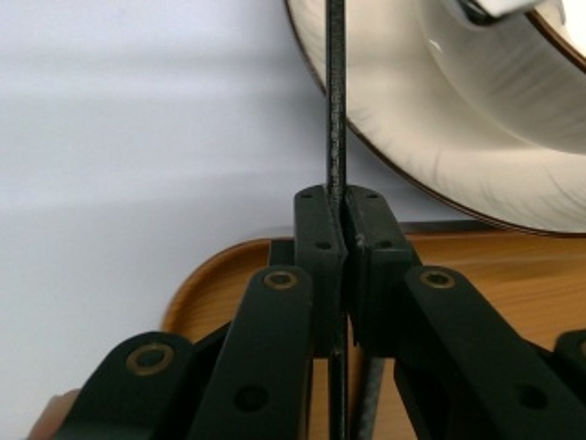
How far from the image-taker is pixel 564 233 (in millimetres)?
116

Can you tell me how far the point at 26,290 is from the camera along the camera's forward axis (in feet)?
0.402

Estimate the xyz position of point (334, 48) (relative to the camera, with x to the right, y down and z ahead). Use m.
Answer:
(0.011, -0.044, 0.101)

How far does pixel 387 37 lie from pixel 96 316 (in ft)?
0.461

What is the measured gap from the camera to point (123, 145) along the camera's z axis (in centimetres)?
13.5

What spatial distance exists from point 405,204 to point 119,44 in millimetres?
116

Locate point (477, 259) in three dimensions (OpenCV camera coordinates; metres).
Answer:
(0.065, 0.014, 0.138)

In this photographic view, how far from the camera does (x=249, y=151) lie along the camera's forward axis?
0.142m

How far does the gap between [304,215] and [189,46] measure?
9.3cm

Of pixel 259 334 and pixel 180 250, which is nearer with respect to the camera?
pixel 259 334

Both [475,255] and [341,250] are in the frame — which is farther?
[475,255]

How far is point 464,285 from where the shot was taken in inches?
2.72

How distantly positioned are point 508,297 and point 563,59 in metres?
0.086

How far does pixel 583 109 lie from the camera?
0.289 ft

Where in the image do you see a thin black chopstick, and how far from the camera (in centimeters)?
(336,101), 10.0 centimeters

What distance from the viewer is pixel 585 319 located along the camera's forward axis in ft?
0.462

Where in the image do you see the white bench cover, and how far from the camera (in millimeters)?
(86, 138), 133 millimeters

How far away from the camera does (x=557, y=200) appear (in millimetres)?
136

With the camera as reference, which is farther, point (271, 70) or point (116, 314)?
point (271, 70)
